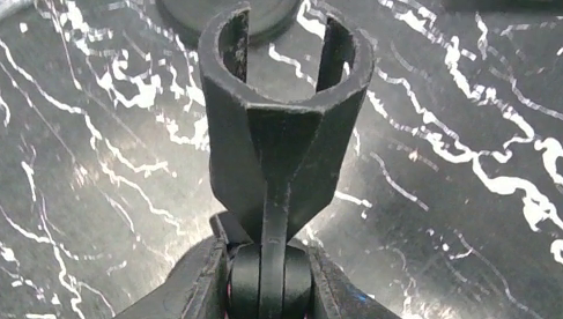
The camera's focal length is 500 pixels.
distance camera the surface at 347,296
A: 383 mm
B: 244 mm
C: 156 mm
D: 99 mm
Answer: D
What distance separates the surface at 430,79 from the surface at 347,296?
A: 302 mm
B: 1169 mm
C: 594 mm
Answer: A
Is the surface at 36,288 further back in the scene than the surface at 454,86?
A: No
B: Yes
Answer: A
Find the depth of the surface at 471,37.
A: 388 mm
B: 608 mm
Answer: A
What's the distance from my viewpoint to the surface at 430,79?
A: 99 mm
B: 373 mm
C: 192 mm
D: 51 mm
Answer: B
Depth reading at the surface at 65,135?
A: 333 mm
B: 879 mm
C: 541 mm
D: 1429 mm
Answer: A
Measure the surface at 65,135 to the surface at 471,37, straight line.
A: 1298 mm
B: 303 mm
C: 627 mm
Answer: B
Can you tell how far the surface at 290,54 is from the camera?
A: 369 mm
B: 192 mm
Answer: A
